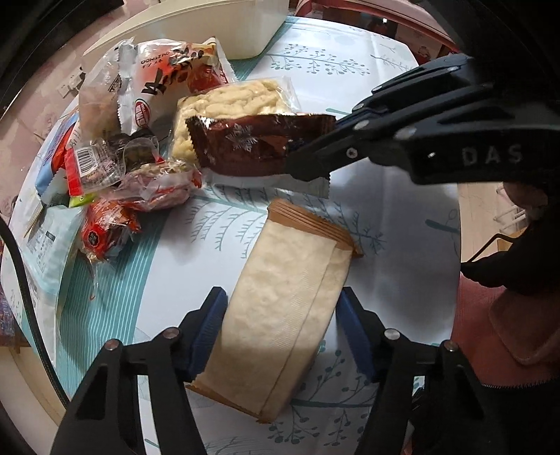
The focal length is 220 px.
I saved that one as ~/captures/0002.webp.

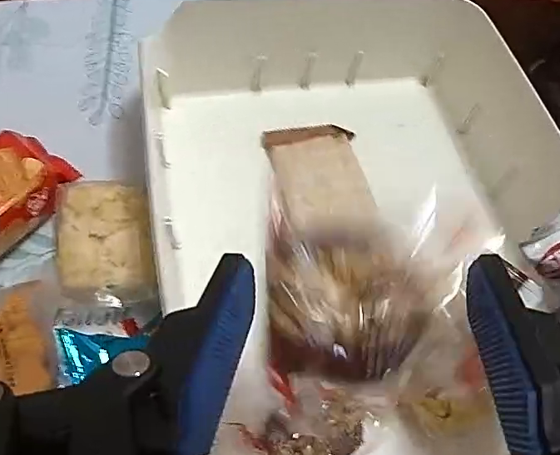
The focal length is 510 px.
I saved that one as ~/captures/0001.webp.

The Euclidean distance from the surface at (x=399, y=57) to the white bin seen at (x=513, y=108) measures 101 mm.
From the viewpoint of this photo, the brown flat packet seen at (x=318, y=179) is 326 mm away.
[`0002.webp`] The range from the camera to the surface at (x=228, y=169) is 129 mm.
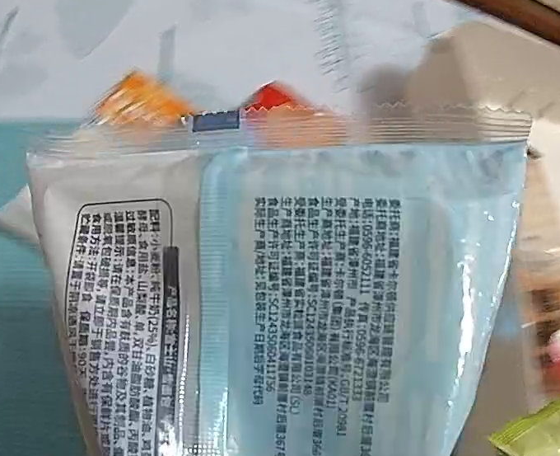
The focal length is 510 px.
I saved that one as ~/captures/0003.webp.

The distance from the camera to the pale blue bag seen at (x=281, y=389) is 91 mm.
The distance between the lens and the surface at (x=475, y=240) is 94 mm.
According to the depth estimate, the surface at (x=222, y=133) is 106 mm from the camera.
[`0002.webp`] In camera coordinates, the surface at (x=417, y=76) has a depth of 75 mm.
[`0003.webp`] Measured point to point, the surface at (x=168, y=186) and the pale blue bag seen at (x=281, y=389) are 45 mm apart.
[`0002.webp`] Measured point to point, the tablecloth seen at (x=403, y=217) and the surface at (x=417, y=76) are 104 mm apart.
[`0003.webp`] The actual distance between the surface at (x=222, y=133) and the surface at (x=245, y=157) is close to 10 mm.
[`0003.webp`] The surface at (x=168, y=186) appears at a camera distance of 99 mm.
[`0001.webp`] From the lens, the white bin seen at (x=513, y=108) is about 312 mm away.
